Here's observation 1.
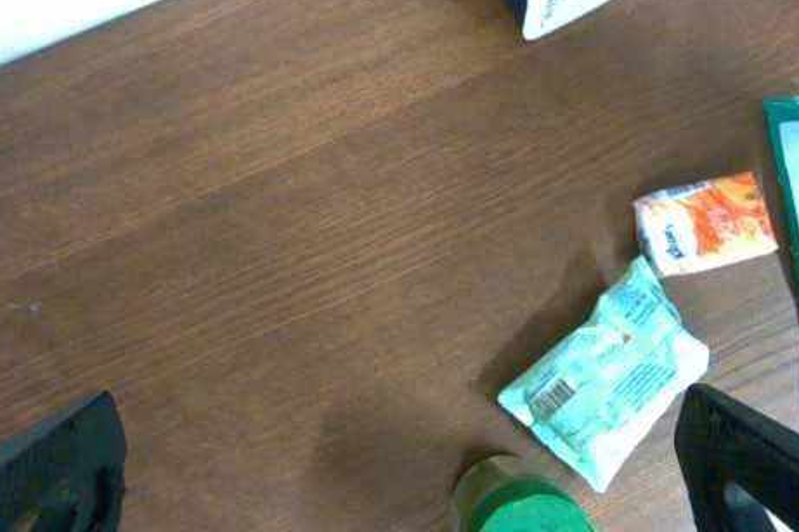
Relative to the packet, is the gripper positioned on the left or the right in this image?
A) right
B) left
B

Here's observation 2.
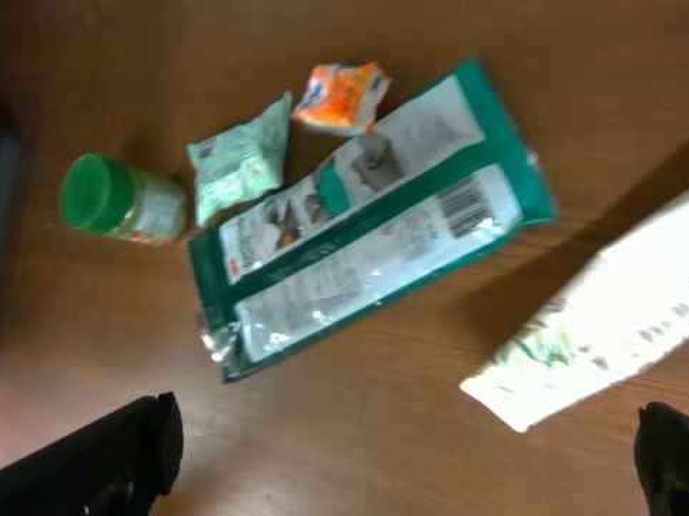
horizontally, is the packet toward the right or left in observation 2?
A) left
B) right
A

